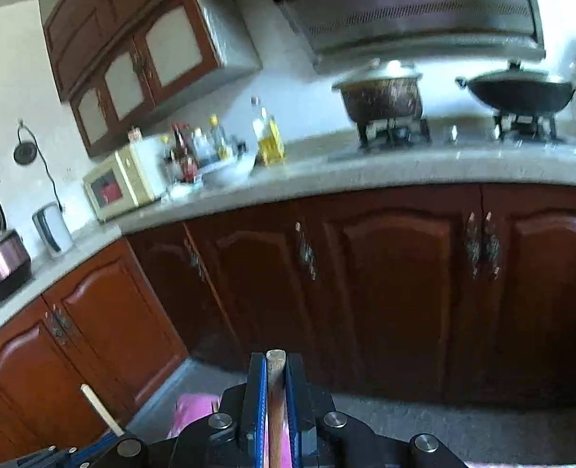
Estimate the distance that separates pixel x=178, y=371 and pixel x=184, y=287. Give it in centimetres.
52 cm
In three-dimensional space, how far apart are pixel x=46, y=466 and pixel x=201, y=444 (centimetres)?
19 cm
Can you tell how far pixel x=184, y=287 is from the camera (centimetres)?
104 cm
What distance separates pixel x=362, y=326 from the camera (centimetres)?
76 cm
